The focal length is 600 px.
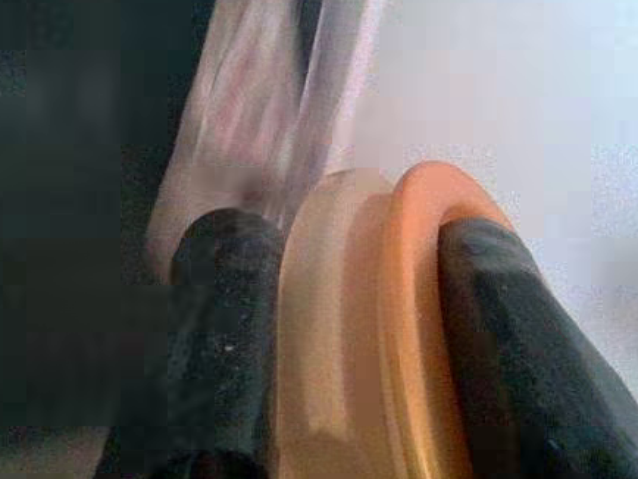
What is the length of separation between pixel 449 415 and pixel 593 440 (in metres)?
0.015

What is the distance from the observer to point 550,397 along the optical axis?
5.7 centimetres

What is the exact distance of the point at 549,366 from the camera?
0.196ft

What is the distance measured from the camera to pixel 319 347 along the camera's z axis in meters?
0.074

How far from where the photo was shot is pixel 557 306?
0.230ft

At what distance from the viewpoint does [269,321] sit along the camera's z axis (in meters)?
0.069

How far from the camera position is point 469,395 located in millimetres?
64

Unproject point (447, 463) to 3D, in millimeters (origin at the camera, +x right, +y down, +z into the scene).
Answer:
(13, 23, 61)

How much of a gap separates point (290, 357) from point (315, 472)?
1.4 cm

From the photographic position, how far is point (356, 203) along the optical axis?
9.7 cm

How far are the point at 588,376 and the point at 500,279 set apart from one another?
0.015m

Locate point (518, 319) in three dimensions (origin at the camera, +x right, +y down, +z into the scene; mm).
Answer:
(22, 9, 65)

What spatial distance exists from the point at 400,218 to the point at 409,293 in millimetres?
15

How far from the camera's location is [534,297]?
0.226 feet

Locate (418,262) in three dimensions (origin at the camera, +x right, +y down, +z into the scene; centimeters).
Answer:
(1.3, 0.3, 7.8)

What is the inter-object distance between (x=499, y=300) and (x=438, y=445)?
17mm

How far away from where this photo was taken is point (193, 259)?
75 millimetres

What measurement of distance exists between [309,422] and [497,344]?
0.079ft
